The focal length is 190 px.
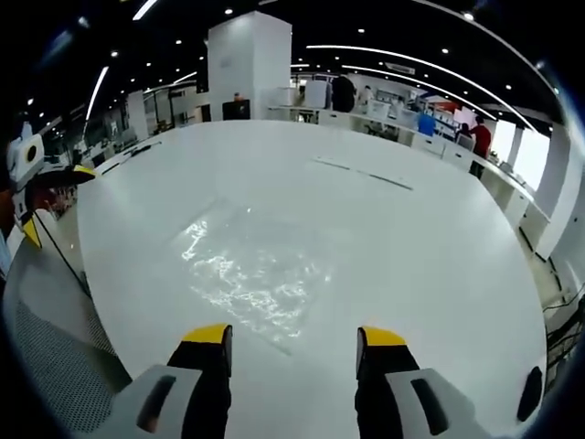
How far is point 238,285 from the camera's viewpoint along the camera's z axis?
20.8 centimetres

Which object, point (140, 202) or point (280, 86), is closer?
point (140, 202)

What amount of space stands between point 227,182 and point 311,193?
7.38 inches

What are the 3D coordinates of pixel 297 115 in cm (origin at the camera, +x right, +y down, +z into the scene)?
(5.9, -176.2, 252.0)

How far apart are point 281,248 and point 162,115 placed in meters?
6.46

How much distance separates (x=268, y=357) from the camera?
14.9cm

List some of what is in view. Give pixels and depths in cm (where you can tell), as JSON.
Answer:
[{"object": "clear plastic zip bag", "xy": [251, 269]}, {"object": "white worktop", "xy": [411, 238], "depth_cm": 27.4}]

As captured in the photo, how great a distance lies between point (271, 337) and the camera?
0.541ft

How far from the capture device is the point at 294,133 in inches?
31.27

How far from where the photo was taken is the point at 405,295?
0.20m

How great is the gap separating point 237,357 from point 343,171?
0.45m

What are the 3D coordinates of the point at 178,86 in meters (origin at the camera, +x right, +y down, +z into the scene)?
(-3.442, -4.403, 3.757)

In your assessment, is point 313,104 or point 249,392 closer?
point 249,392

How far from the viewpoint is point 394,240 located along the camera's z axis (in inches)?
10.60

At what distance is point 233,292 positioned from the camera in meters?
0.20

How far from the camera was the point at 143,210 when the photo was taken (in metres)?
0.32

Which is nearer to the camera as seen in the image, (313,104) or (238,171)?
(238,171)

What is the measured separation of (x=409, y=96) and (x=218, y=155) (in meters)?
6.31
